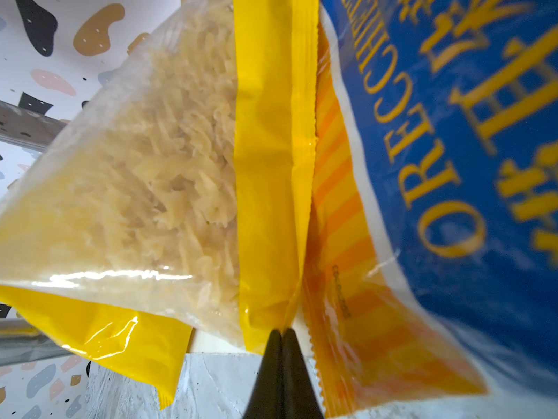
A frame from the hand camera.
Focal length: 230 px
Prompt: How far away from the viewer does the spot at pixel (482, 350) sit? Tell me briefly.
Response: About 4.8 cm.

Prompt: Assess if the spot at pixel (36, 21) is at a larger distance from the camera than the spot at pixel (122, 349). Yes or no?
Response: Yes

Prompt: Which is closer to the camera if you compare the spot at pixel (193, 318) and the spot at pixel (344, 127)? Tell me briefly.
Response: the spot at pixel (344, 127)

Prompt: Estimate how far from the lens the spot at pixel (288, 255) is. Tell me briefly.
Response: 9.3 cm from the camera.

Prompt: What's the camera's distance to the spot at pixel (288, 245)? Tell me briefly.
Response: 9.3 cm, roughly.

